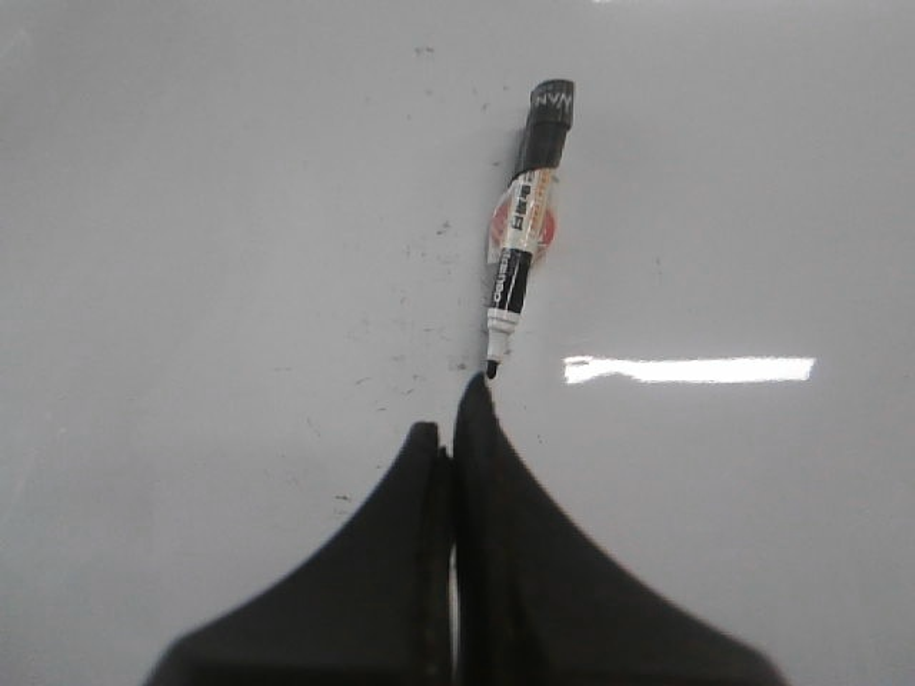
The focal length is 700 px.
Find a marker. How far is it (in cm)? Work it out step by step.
Position in the image: (548, 125)
Endpoints: (490, 378), (557, 81)
Size in the image = sqrt((557 - 490)**2 + (378 - 81)**2) = 304 px
Actual size ~ 13.6 cm
Distance from the camera = focal length * actual size / size in the image = 700 * 13.6 / 304 = 31.3 cm
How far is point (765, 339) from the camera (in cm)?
32.0
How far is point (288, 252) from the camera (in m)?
0.343
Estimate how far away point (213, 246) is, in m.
0.346
